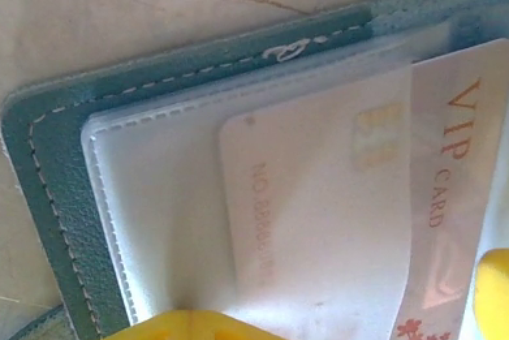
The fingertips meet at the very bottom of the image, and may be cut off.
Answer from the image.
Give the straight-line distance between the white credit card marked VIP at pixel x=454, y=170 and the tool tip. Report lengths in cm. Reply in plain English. Distance from the fingertips to the white credit card marked VIP at pixel x=454, y=170: 5.8 cm.
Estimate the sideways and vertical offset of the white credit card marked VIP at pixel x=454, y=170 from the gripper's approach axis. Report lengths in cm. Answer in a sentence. To line the gripper up with the white credit card marked VIP at pixel x=454, y=170 in its own frame, it should move 4.9 cm to the right and 2.6 cm up.
